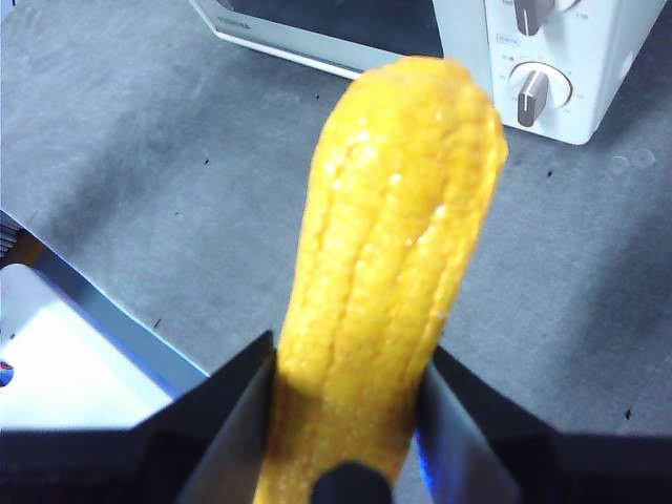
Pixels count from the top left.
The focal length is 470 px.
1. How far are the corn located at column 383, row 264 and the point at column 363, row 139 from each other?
Just about 1.1in.
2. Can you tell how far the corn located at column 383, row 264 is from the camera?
The depth is 4.3in.
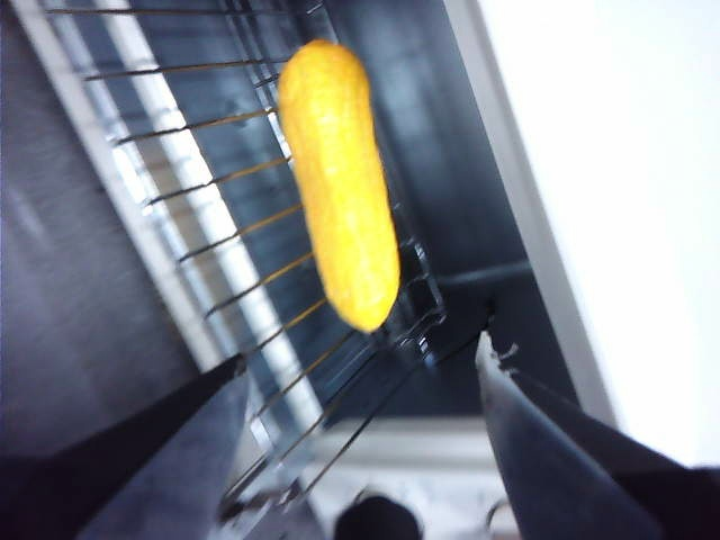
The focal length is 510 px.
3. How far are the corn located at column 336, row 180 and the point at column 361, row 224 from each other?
Just about 0.9in.
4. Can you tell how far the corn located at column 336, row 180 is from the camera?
The depth is 8.8in.
